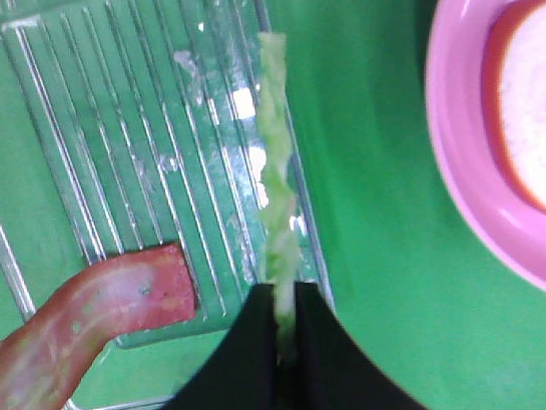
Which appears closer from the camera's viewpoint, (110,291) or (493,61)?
(493,61)

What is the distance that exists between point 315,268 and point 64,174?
13.4 cm

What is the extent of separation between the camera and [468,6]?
194 mm

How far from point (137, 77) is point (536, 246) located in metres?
0.20

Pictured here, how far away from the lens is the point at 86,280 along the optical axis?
252mm

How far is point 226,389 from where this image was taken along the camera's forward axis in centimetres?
7.5

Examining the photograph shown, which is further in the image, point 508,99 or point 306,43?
point 306,43

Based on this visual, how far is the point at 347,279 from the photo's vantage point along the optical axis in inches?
10.03

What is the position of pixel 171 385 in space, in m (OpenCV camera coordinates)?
(-0.056, 0.101, 0.282)

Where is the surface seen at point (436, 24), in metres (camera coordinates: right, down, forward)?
(0.061, -0.068, 0.184)

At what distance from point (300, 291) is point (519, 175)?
141 mm

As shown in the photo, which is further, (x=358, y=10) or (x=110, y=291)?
(x=110, y=291)

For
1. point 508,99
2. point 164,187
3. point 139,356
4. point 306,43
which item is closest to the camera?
point 508,99

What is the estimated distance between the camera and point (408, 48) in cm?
21.7

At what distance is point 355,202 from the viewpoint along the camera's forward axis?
0.24 metres

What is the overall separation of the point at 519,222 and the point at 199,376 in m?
0.19

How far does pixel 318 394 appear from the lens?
74mm

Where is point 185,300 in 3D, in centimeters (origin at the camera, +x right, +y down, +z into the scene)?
(-4.5, 4.9, 25.9)

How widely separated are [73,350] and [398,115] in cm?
18.9

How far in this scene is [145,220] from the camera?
25.3cm

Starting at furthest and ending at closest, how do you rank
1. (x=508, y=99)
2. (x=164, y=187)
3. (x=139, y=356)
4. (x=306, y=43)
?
(x=139, y=356) > (x=164, y=187) > (x=306, y=43) > (x=508, y=99)

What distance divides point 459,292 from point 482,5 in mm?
136

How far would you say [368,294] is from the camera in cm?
25.6
